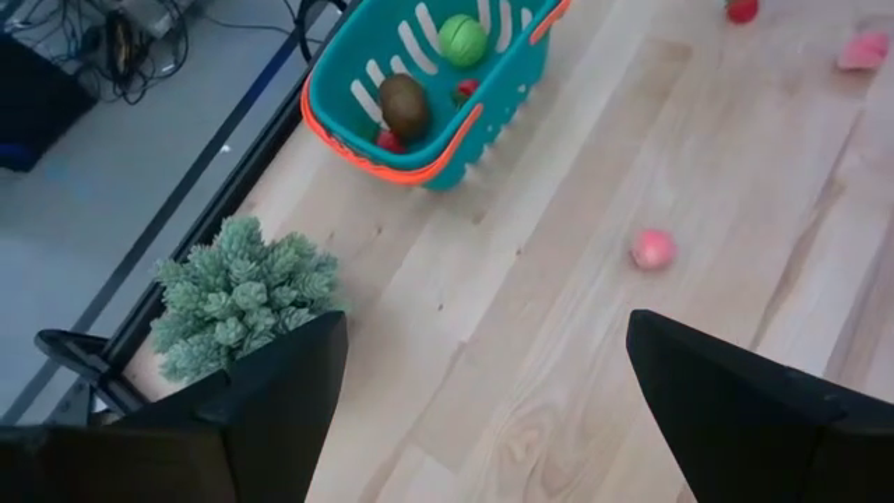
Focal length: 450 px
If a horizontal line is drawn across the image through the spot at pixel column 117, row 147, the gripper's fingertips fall below it.
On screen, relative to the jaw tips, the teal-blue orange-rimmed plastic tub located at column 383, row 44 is higher.
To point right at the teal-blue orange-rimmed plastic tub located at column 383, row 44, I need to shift 77 mm left and 100 mm up.
